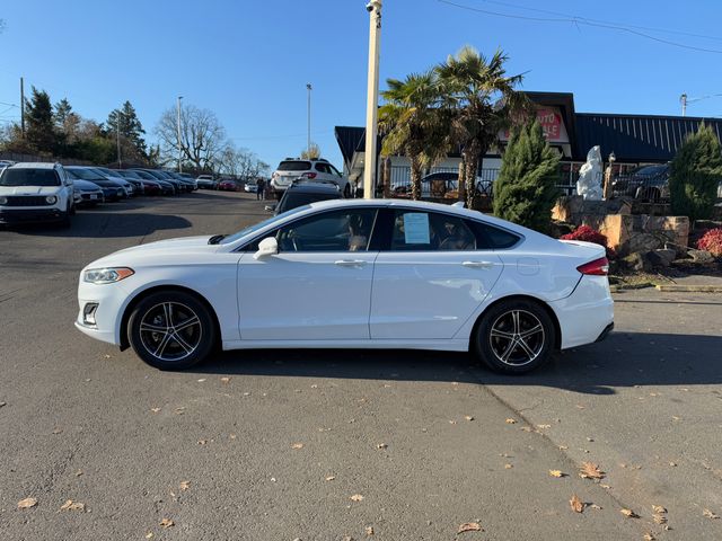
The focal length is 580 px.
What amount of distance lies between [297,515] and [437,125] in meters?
13.8

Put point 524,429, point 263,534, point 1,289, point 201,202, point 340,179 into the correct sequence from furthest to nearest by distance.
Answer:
1. point 201,202
2. point 340,179
3. point 1,289
4. point 524,429
5. point 263,534

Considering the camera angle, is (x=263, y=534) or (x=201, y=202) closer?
(x=263, y=534)

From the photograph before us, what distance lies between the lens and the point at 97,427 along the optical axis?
4.04 meters

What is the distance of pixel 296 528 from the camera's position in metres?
2.95

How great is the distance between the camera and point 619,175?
20391mm

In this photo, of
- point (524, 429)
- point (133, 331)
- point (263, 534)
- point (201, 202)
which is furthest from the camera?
point (201, 202)

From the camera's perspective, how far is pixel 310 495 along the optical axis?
3.26m

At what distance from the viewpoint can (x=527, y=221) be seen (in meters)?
12.2

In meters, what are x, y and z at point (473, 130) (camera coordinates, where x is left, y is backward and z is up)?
(-2.98, -15.28, 3.73)

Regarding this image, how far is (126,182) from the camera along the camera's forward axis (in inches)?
1102

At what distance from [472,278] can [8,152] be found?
47316 millimetres

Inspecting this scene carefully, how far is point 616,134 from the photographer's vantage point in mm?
28156

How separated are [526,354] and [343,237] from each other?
2.04m

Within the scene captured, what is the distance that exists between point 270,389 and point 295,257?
1185 mm

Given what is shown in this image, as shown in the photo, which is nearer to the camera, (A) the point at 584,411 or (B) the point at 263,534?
(B) the point at 263,534

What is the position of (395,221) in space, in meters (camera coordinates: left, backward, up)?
(-0.32, -5.40, 0.46)

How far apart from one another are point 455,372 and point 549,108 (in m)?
25.0

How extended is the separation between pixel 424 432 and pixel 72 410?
8.62ft

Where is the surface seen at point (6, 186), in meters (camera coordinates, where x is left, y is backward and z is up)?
(9.50, -15.42, 2.25)

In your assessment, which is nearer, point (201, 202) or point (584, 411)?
point (584, 411)

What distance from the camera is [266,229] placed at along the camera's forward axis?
209 inches

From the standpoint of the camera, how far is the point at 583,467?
3.69m
